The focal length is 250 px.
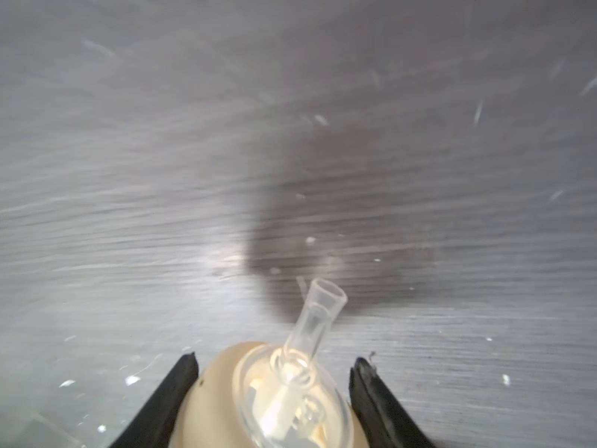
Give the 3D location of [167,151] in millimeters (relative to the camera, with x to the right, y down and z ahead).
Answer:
(-52, -27, 95)

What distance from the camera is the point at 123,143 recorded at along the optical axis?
0.097 m

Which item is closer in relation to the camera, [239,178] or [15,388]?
[239,178]

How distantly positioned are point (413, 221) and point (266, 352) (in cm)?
6.7

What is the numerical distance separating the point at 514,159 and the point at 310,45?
2.69 inches

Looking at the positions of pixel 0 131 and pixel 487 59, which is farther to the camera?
pixel 0 131

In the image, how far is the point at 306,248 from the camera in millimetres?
104

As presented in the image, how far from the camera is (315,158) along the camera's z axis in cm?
8.8

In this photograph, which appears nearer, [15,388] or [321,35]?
[321,35]

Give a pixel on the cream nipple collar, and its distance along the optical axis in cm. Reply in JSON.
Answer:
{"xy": [214, 388], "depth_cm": 7.4}

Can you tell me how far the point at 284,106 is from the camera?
3.26 inches

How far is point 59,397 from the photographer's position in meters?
0.210

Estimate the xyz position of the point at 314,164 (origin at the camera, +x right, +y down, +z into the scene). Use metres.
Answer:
(0.005, -0.020, 0.089)

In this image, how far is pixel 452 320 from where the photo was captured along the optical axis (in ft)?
0.348

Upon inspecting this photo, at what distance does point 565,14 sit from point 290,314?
12.4 centimetres

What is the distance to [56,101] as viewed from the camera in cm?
9.4

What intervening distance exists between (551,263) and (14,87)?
0.688 ft

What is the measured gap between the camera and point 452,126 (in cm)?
7.8
